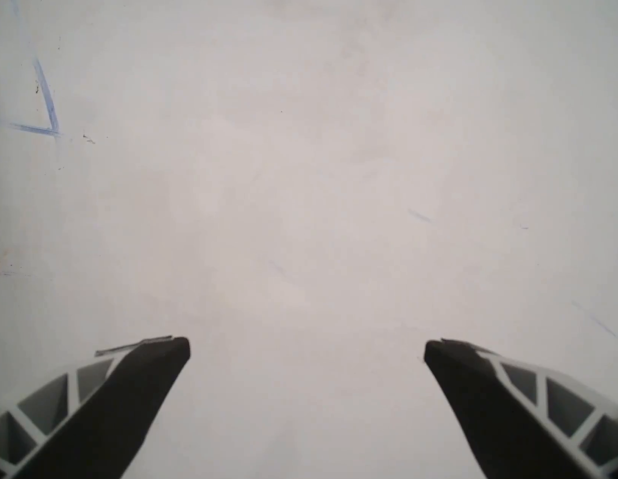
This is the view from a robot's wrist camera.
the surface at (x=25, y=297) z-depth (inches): 9
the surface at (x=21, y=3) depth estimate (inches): 8
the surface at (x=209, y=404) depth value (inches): 9
